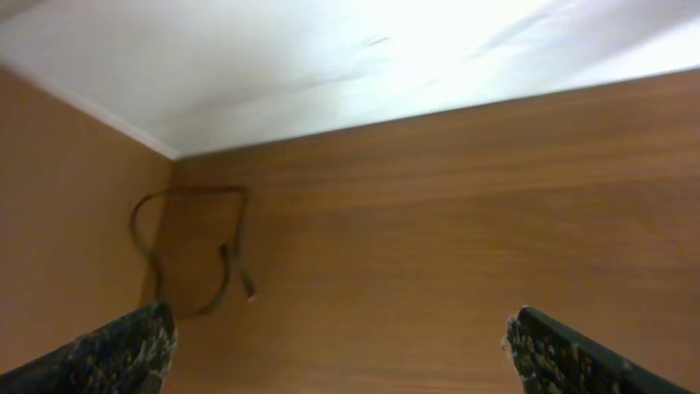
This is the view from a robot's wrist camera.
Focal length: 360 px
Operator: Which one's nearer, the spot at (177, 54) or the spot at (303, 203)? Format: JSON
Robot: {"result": "spot at (177, 54)"}
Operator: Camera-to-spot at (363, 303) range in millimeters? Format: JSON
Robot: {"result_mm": 509}
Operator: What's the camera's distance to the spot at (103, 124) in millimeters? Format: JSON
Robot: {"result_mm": 648}
